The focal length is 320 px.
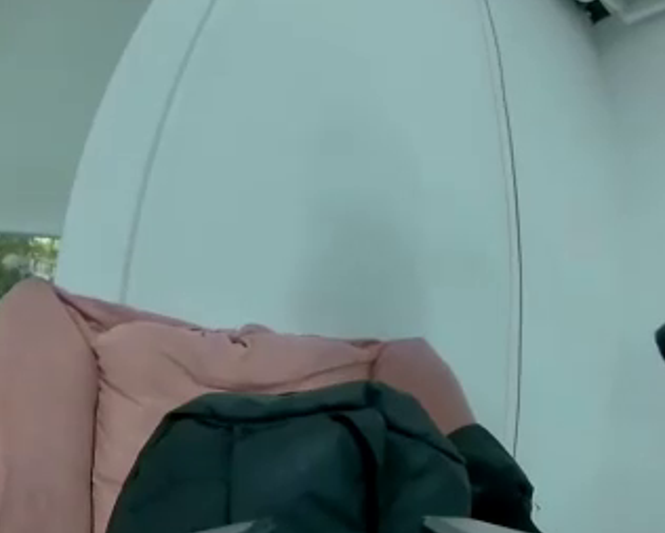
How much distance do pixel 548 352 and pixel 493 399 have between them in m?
0.239

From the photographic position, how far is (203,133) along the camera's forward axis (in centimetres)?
48.6

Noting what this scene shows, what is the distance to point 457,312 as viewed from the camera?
0.607m

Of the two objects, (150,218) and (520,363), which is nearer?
(150,218)

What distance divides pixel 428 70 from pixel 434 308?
1.720ft

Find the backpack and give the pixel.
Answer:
(310, 472)

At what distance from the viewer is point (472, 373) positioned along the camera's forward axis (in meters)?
0.601

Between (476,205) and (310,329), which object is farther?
(476,205)

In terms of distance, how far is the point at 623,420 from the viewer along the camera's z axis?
810mm

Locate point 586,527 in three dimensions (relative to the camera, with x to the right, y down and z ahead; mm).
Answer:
(948, 888, 692)

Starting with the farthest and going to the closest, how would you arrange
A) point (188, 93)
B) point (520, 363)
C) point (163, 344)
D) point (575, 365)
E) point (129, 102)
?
point (575, 365), point (520, 363), point (188, 93), point (129, 102), point (163, 344)

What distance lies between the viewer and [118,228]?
15.96 inches

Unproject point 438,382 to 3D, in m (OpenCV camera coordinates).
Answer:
(0.166, 0.174, 0.451)

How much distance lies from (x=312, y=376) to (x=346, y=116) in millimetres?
455

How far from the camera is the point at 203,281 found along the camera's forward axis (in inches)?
17.86

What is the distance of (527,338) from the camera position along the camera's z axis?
2.230ft

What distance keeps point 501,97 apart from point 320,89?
1.651 ft

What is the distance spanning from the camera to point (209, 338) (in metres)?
0.382
